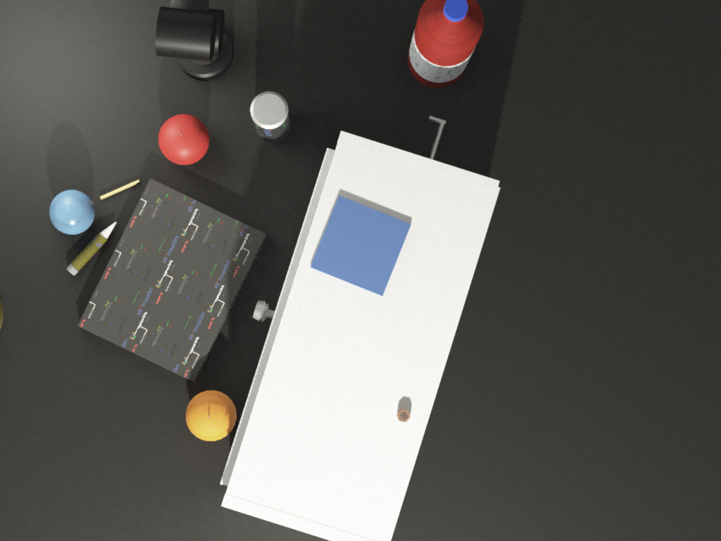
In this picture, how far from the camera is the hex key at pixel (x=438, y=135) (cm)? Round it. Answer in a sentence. The camera depth at the hex key at pixel (x=438, y=135) is 206 cm.
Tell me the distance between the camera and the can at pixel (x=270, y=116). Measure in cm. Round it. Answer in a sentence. The can at pixel (x=270, y=116) has a depth from the camera of 193 cm.
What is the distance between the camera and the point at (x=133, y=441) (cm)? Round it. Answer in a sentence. From the viewpoint of this photo, the point at (x=133, y=441) is 203 cm away.
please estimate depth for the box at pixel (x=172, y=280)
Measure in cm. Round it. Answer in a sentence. The depth of the box at pixel (x=172, y=280) is 203 cm.
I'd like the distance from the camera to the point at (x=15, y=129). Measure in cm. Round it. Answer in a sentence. The point at (x=15, y=129) appears at a camera distance of 206 cm.
